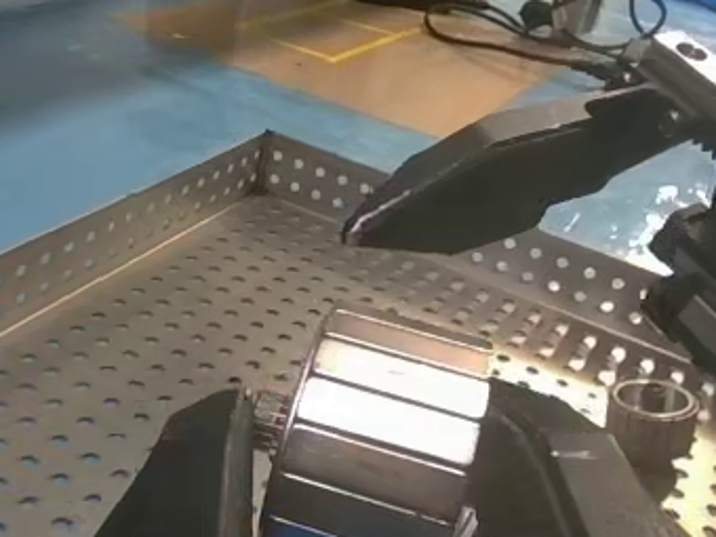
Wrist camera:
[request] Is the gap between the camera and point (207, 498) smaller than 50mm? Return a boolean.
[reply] False
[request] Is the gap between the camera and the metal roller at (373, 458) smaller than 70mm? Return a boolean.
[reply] False
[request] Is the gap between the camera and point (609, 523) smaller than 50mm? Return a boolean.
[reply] False
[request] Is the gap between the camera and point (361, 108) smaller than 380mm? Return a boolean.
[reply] False
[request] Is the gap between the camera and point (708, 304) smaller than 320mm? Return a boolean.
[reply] True
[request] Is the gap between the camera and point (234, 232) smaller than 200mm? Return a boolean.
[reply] False
